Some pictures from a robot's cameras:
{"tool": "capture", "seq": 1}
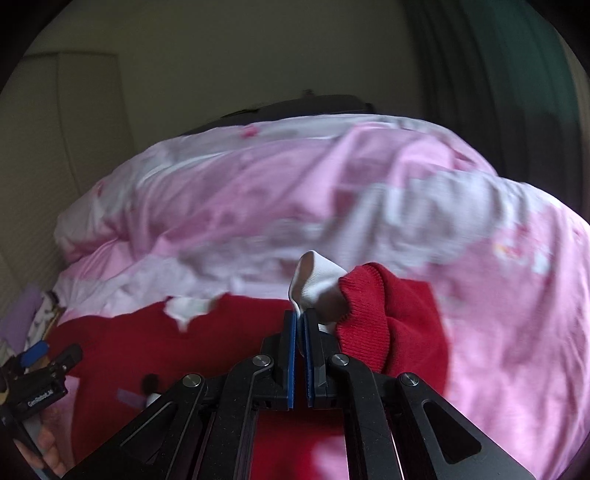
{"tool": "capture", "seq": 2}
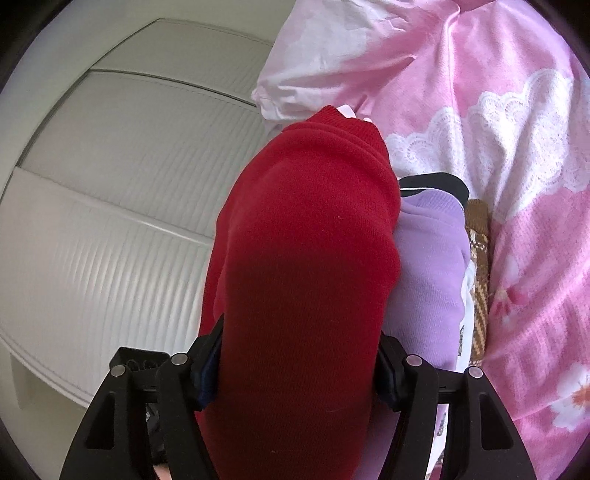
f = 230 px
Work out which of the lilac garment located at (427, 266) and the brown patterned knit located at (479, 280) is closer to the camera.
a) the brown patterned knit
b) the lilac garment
b)
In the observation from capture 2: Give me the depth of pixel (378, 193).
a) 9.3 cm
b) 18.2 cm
a)
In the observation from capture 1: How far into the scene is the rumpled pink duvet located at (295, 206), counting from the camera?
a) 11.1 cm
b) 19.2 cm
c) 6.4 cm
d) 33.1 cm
d)
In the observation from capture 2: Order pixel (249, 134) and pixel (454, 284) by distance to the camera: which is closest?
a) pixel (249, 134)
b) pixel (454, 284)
b)
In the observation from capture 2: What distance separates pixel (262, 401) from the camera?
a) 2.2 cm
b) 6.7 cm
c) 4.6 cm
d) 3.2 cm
b)
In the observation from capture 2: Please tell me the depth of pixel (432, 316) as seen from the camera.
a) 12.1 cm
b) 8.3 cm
b)
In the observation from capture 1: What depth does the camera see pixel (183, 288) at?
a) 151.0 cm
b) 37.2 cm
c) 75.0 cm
b)
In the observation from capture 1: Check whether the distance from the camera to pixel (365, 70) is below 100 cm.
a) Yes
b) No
b)
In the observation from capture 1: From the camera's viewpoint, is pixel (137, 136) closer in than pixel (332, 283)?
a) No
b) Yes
a)
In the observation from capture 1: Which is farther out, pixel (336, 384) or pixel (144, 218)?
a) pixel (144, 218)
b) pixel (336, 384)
a)
